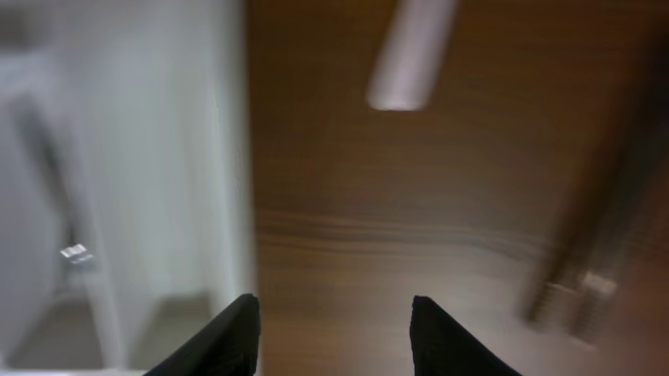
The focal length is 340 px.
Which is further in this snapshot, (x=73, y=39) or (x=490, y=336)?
(x=490, y=336)

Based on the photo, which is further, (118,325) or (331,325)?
(331,325)

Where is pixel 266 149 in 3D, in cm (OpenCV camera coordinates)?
(-4.6, -2.6, 24.1)

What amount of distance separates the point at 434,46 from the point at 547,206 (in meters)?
0.147

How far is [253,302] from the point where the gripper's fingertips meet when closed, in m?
0.021

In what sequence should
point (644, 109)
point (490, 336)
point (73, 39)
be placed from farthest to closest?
point (490, 336) → point (644, 109) → point (73, 39)

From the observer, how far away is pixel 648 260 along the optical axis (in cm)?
26.7

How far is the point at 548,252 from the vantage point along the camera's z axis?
0.264 metres

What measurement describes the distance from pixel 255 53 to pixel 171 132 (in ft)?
0.262

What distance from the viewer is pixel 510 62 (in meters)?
0.229

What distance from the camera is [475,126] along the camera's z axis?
0.239 metres

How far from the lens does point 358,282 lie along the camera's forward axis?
26.9cm

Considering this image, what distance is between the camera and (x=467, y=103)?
235mm

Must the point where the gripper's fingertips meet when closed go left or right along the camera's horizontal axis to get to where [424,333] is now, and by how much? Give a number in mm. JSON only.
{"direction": "right", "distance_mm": 22}

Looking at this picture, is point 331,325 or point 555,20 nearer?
point 555,20

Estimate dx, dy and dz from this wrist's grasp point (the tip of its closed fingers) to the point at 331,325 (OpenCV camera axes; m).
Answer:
(0.001, 0.079, 0.183)

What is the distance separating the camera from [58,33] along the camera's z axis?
21.7 centimetres

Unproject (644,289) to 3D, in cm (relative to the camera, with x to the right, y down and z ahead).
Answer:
(25.4, 8.4, 27.3)

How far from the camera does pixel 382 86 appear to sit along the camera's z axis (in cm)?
23.2

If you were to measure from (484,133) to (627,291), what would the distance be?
0.184 m

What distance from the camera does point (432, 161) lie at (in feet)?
0.804

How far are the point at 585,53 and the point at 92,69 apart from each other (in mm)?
330

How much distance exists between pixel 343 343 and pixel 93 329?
0.643 ft

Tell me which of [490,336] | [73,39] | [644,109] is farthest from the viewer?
[490,336]

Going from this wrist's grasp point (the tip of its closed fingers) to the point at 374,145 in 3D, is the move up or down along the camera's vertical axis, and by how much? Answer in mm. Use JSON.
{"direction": "up", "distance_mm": 64}

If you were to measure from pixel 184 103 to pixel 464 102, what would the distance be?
0.634ft

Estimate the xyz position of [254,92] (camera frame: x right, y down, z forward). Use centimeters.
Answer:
(-5.3, -6.4, 23.2)
